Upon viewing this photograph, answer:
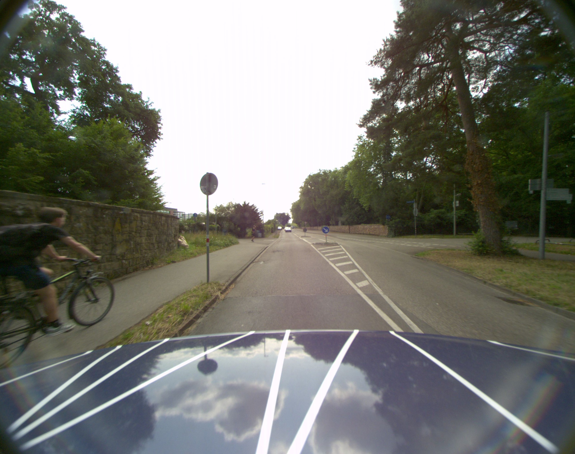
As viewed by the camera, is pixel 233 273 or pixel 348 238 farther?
pixel 348 238

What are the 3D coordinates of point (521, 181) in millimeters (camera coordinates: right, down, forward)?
(28327, -5817, 24580)

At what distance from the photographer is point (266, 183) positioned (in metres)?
30.7

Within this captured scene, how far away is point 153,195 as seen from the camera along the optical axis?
14.3 m

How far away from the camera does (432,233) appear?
961 inches

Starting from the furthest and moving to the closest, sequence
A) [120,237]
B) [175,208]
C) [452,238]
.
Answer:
1. [452,238]
2. [175,208]
3. [120,237]

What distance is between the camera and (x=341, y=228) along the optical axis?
45.9 meters

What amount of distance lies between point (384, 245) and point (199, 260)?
15.6 meters

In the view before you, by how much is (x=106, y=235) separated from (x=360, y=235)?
1272 inches

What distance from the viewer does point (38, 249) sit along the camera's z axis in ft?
7.56

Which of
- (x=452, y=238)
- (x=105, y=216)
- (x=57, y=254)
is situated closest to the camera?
(x=57, y=254)

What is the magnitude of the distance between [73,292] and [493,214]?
14.9m

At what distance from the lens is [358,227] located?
118ft

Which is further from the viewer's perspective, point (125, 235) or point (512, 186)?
point (512, 186)

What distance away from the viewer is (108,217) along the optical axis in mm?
5322

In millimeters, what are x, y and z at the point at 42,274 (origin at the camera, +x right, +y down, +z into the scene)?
(-3263, 597, 2675)

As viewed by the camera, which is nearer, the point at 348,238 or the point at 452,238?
the point at 452,238

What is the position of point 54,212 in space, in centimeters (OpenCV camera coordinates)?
(-467, -34, 402)

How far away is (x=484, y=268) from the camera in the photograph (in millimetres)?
7880

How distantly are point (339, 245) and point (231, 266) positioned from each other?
38.6 ft

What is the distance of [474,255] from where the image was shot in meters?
10.3

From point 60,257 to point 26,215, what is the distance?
2.25 m

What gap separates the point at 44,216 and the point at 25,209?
310mm
